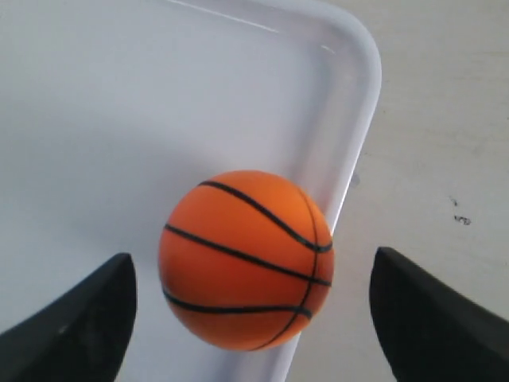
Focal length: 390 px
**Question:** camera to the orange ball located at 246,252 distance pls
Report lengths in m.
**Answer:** Depth: 0.109 m.

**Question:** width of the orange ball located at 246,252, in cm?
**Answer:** It's about 5.3 cm across.

